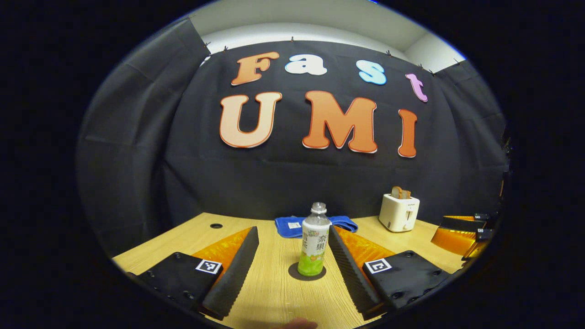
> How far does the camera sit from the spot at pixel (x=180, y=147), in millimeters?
565mm.
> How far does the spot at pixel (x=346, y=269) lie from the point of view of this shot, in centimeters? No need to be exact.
8cm.
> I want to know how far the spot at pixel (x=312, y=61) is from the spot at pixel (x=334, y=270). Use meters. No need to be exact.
1.00m.
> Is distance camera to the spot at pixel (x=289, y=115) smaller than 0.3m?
No.
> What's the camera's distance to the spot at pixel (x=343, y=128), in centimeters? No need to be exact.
60cm.
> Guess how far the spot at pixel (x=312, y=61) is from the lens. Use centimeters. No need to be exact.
59cm.
